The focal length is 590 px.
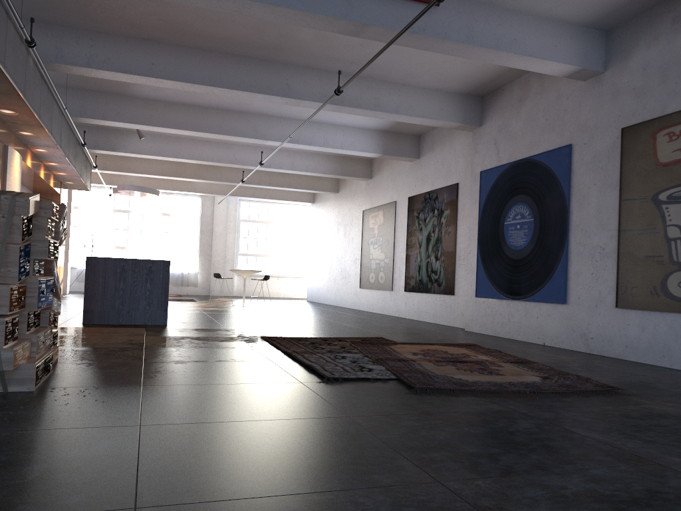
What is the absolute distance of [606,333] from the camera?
702 cm

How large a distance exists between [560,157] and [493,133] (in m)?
1.86

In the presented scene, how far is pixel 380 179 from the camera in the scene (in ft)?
48.9

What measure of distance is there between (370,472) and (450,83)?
8.04 meters

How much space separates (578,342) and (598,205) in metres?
1.73

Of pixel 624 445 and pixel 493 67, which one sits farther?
pixel 493 67

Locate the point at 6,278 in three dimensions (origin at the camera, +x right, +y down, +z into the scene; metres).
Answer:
(-2.24, 0.06, 3.67)

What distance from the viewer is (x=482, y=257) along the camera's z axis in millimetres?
9707

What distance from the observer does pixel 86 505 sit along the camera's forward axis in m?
1.92

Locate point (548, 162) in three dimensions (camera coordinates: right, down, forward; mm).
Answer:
(2549, -1469, 8190)

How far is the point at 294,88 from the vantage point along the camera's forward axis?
29.1 ft

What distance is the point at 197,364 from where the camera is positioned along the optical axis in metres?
5.01

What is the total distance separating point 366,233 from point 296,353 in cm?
1006

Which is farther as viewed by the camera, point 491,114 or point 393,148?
point 393,148

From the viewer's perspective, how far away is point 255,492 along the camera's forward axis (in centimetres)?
210

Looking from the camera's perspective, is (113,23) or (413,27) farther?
(113,23)

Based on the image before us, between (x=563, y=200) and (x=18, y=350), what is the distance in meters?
6.55

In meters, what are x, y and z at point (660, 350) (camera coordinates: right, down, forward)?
(3.14, 0.88, 6.28)

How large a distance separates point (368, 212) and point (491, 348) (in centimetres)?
873

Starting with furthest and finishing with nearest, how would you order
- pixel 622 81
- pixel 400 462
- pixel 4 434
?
pixel 622 81
pixel 4 434
pixel 400 462

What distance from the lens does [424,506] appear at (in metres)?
2.03

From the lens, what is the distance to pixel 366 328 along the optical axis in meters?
9.70

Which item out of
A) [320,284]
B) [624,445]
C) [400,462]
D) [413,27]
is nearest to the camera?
[400,462]
